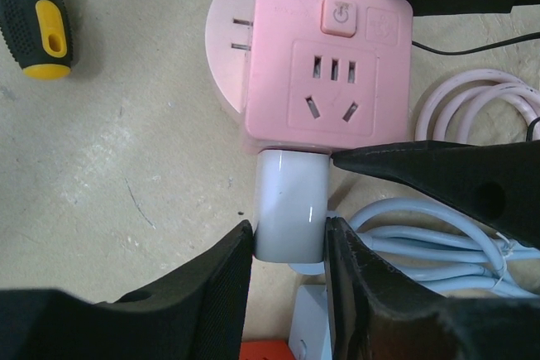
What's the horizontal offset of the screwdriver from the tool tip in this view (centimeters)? 13 cm to the left, approximately.
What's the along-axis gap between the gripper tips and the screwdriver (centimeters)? Approximately 9 cm.
